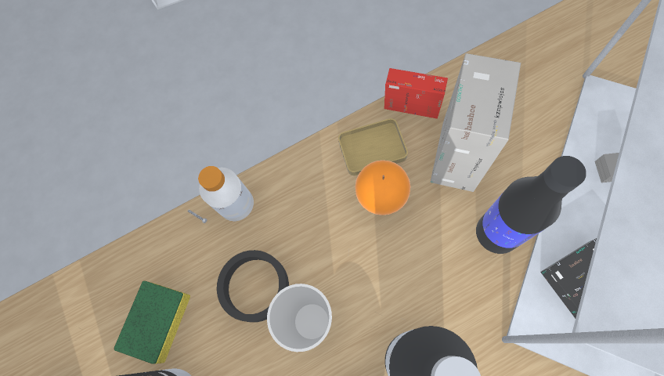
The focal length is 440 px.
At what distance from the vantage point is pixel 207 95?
156.8cm

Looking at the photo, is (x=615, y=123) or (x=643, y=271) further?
(x=615, y=123)

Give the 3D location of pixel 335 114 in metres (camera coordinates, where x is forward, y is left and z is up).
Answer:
(1.499, -0.012, 0.250)

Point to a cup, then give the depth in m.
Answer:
[299,317], 0.589 m

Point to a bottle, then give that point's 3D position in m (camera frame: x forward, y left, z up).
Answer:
(225,193), at (0.565, 0.137, -0.007)

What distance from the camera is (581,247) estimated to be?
1.841 feet

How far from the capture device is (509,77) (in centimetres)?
49.2

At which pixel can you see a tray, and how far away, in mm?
[372, 145], 665 mm

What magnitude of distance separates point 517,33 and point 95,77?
4.952 feet

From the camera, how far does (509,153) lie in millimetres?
645

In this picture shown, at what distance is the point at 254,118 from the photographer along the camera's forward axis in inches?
59.88

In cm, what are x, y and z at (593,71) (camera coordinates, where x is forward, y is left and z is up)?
(67.8, -40.4, 17.9)

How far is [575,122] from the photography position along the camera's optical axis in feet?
2.121

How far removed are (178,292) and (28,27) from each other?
1.716m

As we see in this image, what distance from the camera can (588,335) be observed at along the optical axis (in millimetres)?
339

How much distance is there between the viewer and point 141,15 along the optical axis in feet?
5.634

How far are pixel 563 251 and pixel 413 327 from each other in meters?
0.225

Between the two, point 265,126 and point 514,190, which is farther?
point 265,126

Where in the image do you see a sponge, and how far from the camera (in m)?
(152, 323), 0.576 m

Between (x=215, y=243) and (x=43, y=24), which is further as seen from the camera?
(x=43, y=24)

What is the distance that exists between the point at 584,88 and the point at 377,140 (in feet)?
1.057
